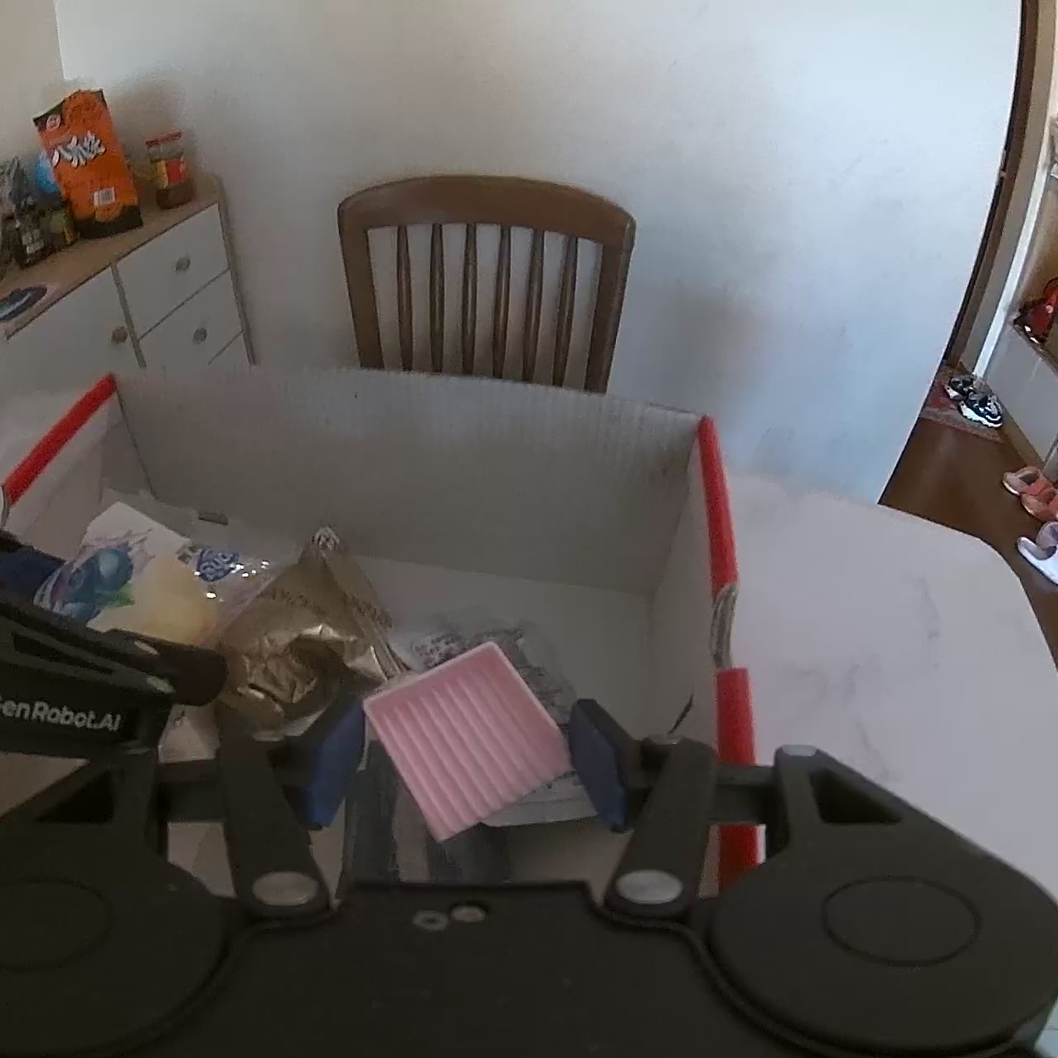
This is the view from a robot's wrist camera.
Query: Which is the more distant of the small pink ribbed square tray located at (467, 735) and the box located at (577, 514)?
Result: box
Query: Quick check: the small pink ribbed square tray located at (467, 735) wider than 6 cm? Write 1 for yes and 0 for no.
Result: 0
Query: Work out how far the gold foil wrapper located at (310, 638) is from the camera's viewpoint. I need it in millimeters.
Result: 230
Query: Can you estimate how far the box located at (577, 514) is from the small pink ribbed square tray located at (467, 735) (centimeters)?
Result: 14.5
